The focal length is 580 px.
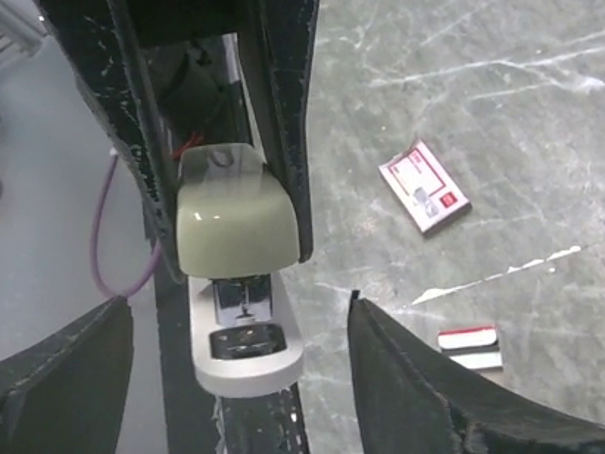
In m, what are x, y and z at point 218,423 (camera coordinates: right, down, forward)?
(-0.066, 0.153, 0.443)

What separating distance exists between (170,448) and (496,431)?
436mm

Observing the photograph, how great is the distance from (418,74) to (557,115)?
0.382ft

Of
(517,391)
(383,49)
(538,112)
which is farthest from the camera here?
(383,49)

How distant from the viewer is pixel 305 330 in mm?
446

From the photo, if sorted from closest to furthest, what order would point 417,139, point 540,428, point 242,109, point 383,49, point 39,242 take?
point 540,428, point 417,139, point 383,49, point 242,109, point 39,242

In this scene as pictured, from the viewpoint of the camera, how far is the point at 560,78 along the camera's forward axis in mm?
434

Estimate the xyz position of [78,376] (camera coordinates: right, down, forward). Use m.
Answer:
(-0.040, 0.027, 0.100)

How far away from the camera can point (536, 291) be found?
1.268 feet

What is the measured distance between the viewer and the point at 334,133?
1.650 ft

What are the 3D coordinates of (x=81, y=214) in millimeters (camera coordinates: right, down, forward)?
(-237, -13, 604)

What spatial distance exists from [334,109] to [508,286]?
0.215m

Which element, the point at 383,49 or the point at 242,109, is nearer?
the point at 383,49

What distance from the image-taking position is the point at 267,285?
150 mm

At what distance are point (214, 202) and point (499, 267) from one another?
0.312 m

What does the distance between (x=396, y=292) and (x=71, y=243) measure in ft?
1.169

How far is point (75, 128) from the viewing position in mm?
662

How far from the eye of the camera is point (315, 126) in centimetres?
51.6

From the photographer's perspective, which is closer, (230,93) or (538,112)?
(538,112)

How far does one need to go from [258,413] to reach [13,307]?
0.329 metres

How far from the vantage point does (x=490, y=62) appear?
463 millimetres

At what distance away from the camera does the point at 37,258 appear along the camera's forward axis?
611 mm

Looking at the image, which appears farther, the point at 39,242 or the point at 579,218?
the point at 39,242
